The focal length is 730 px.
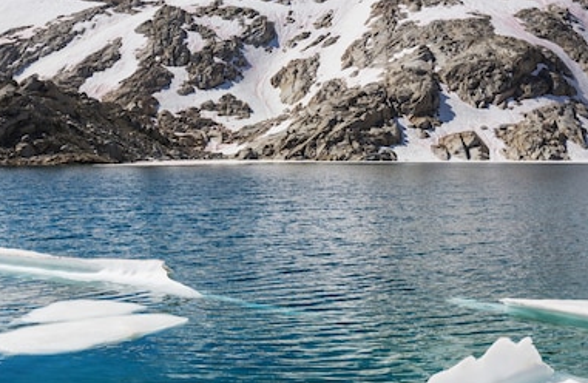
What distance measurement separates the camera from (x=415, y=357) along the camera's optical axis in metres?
17.5

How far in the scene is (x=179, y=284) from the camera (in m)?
26.5

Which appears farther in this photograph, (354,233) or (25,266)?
(354,233)

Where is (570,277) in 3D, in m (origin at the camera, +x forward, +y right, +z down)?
(27.69, 10.62, 3.29)

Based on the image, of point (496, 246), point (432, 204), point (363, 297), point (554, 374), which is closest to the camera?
point (554, 374)

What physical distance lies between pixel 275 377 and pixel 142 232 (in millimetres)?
28163

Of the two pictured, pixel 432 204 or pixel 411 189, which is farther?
pixel 411 189

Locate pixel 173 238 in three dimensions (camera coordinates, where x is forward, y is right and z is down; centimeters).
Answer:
(4050, -656, 259)

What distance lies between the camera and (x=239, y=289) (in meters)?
26.3

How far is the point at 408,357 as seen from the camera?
1752 cm

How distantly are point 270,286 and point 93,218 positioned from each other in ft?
87.1

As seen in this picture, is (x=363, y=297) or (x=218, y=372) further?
(x=363, y=297)

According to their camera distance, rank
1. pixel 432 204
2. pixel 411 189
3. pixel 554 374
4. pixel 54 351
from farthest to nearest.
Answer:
pixel 411 189 > pixel 432 204 > pixel 54 351 > pixel 554 374

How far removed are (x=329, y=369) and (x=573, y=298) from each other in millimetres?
11406

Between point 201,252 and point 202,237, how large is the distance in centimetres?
541

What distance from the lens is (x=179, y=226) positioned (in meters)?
45.8

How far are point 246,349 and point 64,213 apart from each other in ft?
124

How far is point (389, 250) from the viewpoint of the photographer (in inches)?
1367

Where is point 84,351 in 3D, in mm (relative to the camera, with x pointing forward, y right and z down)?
(18421, -5203, 3975)

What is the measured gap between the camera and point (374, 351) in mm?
18064

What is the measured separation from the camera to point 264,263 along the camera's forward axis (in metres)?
31.7

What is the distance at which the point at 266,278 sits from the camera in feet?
92.4

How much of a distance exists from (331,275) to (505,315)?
8443 millimetres
